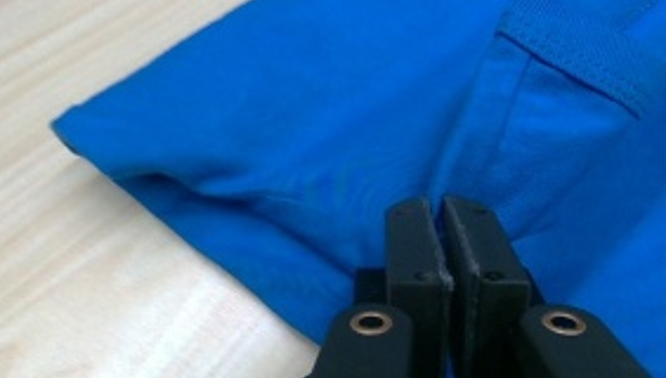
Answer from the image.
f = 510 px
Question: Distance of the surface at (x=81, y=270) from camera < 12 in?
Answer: yep

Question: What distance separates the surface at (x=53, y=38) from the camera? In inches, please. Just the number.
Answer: 8.8

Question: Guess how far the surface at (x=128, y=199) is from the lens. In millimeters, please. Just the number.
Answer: 172

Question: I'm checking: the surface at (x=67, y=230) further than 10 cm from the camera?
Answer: yep

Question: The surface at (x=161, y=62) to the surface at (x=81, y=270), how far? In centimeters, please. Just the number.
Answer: 8.0

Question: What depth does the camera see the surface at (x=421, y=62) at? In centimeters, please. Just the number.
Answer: 18.5

